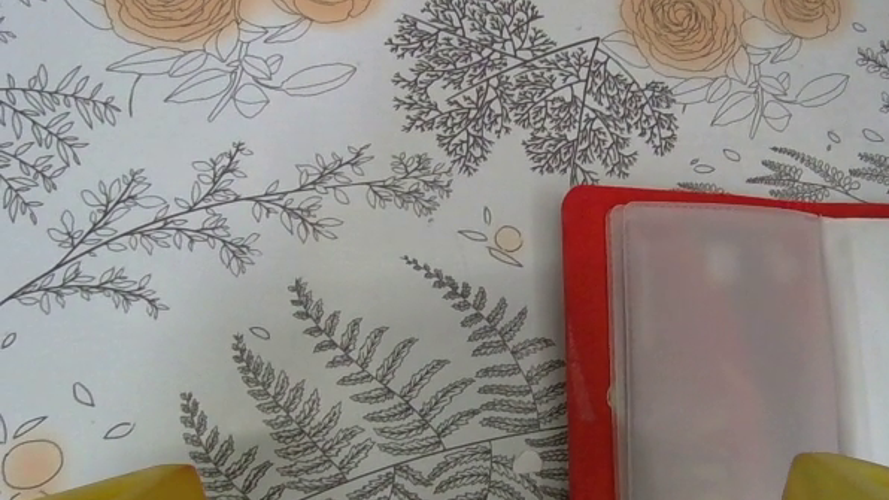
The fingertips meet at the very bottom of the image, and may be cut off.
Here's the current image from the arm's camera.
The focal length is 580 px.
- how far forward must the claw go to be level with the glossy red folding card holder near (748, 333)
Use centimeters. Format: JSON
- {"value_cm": 6.5}
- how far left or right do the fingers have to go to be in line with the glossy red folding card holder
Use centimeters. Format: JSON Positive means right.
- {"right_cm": 7.0}
